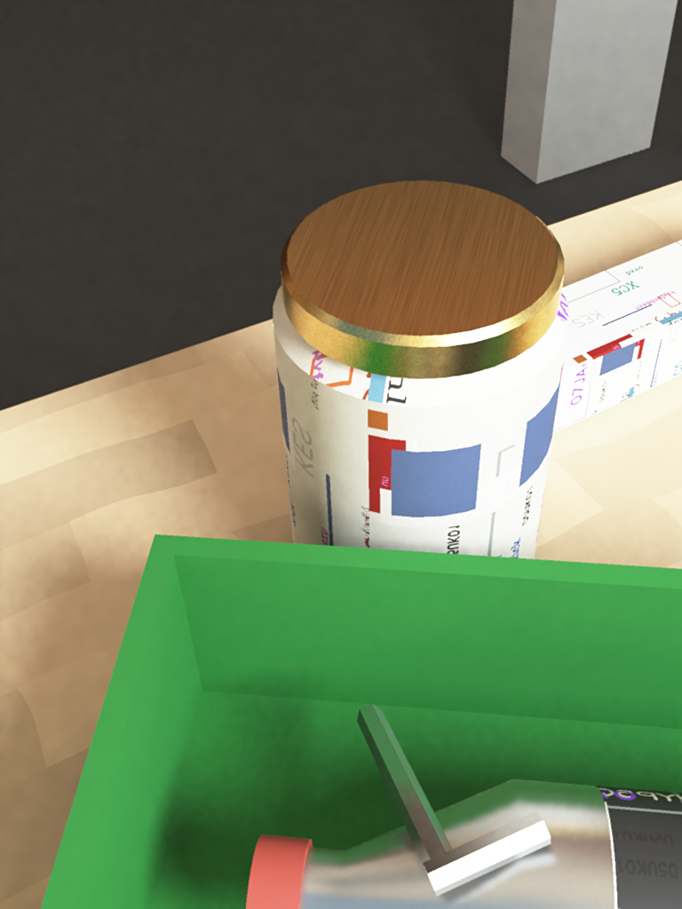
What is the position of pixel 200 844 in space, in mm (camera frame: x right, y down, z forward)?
(-43, 119, 331)

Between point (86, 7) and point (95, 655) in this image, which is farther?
point (86, 7)

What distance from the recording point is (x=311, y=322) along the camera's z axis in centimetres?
29.6

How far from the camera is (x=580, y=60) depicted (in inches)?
76.78

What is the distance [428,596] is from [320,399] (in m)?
0.067

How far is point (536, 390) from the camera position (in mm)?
307

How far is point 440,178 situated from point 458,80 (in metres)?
0.420

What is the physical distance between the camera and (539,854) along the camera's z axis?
0.834 feet

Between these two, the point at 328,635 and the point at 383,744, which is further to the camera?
the point at 328,635

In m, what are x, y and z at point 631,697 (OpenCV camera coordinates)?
(0.092, 0.077, 0.345)

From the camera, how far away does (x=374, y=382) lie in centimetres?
29.6

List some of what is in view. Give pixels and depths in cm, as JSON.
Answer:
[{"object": "hex key", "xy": [428, 828], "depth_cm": 26.2}]

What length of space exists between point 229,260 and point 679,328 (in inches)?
61.10

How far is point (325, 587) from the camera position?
1.057 ft

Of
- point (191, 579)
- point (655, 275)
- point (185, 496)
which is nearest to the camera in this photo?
point (191, 579)

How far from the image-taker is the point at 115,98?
2.401 m

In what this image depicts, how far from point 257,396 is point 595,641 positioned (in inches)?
8.25

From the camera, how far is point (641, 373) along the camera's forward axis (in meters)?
0.466
